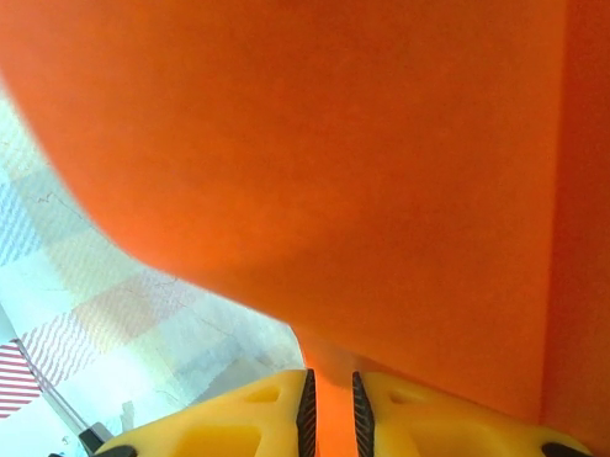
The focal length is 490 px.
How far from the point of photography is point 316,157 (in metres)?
0.076

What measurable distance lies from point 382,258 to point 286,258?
0.024 metres

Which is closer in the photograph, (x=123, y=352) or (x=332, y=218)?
(x=332, y=218)

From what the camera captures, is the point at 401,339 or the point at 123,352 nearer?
the point at 401,339

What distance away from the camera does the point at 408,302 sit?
0.246ft

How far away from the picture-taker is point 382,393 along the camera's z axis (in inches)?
3.07

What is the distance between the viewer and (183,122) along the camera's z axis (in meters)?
0.097

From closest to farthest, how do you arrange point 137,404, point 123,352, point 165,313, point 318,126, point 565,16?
1. point 565,16
2. point 318,126
3. point 165,313
4. point 123,352
5. point 137,404

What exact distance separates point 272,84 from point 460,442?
6.0 cm

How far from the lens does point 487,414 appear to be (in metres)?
0.070

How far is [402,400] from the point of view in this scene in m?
0.076

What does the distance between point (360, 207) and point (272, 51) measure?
2.7cm

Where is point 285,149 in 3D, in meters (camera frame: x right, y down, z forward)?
(-0.003, -0.013, 0.080)

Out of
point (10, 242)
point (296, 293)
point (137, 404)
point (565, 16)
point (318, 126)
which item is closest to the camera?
point (565, 16)

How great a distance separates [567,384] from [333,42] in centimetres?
5.4

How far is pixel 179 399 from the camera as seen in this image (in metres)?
0.193

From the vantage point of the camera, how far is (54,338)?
1.165 feet

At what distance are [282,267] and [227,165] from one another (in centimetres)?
2.2

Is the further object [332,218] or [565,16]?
[332,218]

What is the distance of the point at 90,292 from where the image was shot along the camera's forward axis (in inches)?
8.69

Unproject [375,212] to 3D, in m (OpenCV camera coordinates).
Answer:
(0.011, -0.002, 0.072)

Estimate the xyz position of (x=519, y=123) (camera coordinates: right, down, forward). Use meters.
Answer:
(0.024, -0.012, 0.052)
